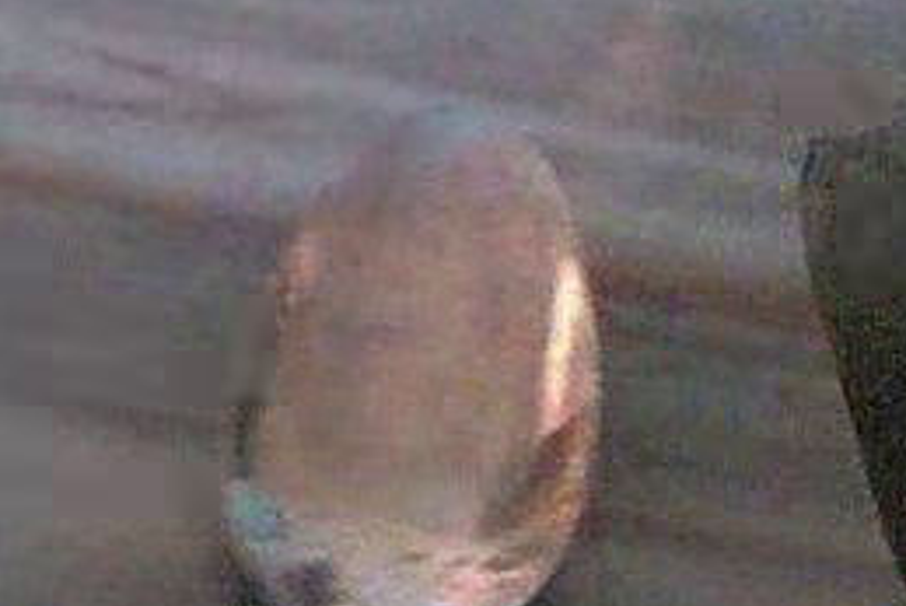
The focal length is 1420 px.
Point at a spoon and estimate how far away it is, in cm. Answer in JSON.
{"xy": [418, 359], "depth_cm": 17.4}
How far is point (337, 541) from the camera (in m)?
0.155
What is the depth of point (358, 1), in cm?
24.4
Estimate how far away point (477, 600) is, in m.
0.147
